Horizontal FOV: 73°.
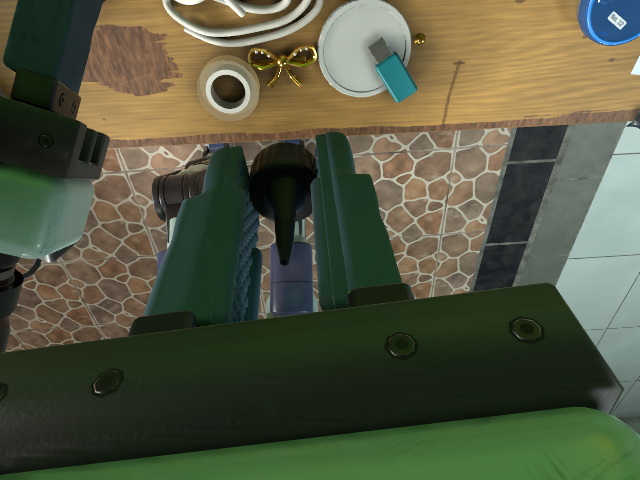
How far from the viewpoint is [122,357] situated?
6.7 centimetres

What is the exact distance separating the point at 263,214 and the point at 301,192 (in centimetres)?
1.7

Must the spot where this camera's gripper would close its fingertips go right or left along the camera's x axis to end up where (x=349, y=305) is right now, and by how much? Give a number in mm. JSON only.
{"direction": "right", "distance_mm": 18}

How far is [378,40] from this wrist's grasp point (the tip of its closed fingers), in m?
0.19

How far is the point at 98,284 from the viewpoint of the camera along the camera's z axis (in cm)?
145.0

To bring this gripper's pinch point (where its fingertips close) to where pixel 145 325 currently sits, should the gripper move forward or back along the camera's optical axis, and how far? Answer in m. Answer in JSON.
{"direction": "back", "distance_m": 0.069}

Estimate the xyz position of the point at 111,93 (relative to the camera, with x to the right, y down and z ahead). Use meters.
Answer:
(-0.151, -0.106, 0.313)

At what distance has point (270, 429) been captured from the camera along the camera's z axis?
0.06 m

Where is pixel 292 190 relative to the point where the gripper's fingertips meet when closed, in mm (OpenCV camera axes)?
(3, 7, -17)

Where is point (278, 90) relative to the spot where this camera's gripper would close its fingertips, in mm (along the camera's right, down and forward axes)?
(-18, -87, 167)

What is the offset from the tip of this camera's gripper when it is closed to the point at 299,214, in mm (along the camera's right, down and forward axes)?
(5, 14, -5)

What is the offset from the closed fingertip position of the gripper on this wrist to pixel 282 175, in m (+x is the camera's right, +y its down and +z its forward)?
(0.000, 0.002, -0.015)

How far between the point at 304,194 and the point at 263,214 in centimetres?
1.7

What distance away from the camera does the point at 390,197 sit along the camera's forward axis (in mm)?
1296

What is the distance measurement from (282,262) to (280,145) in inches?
1.83

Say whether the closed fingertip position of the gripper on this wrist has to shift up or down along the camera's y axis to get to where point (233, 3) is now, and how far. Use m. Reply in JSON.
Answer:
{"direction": "up", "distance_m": 0.124}

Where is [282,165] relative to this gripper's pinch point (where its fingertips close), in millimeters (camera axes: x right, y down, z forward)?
(0, -1, -17)

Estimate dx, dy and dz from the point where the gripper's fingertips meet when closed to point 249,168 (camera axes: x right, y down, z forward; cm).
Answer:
(-18.5, -17.7, 105.8)

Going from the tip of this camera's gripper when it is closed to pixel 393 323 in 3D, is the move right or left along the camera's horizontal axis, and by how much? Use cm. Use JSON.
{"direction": "right", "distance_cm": 2.3}

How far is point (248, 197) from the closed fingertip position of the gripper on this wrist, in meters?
0.02
